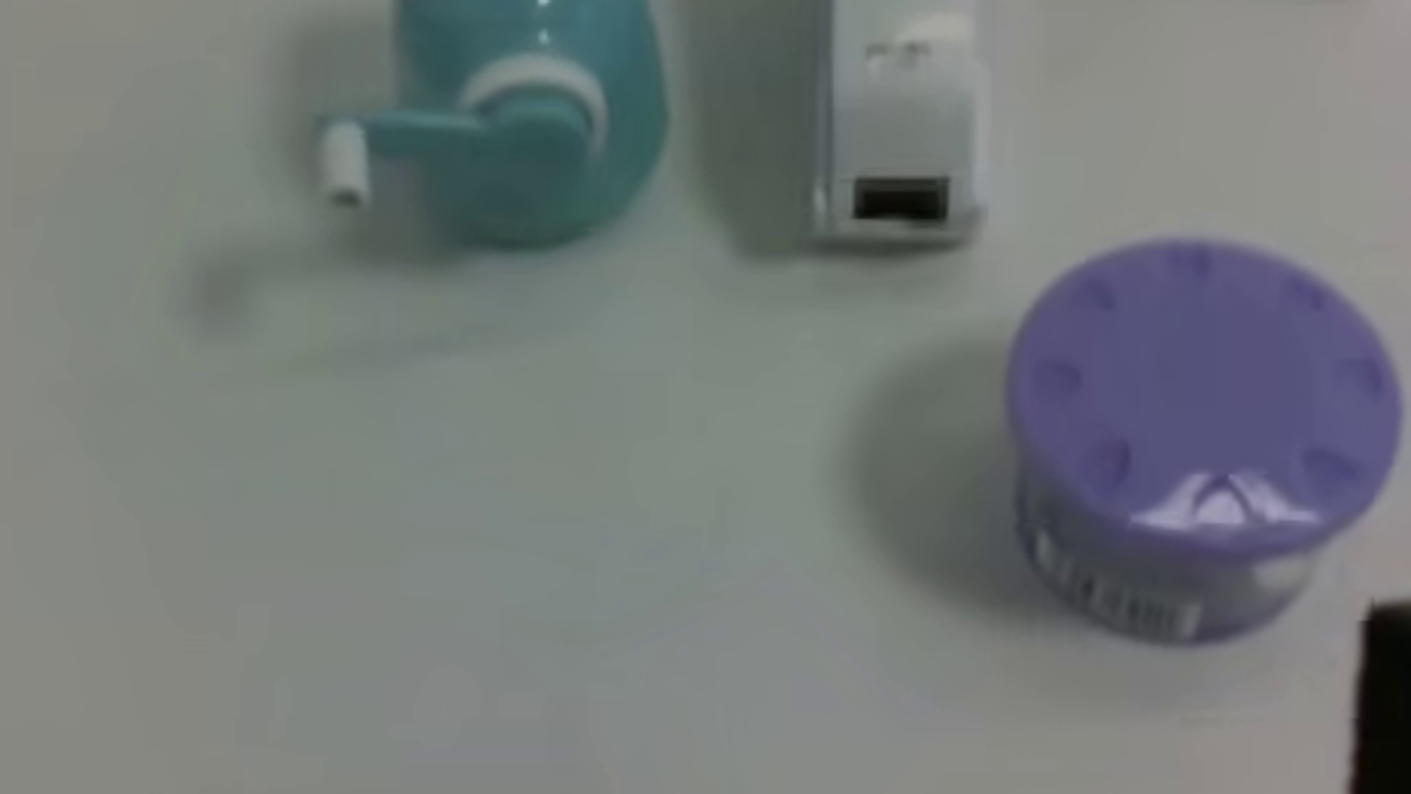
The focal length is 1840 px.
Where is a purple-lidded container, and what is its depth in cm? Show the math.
Pixel: (1199, 393)
Opposite edges: (1204, 241), (1204, 640)
Span in the image = 640 - 241 = 399 px
True span ≈ 8.4 cm
Depth = focal length × true span / span in the image = 1840 × 8.4 / 399 = 38.7 cm
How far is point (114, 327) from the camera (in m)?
0.478
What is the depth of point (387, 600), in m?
0.422
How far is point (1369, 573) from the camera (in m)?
0.408
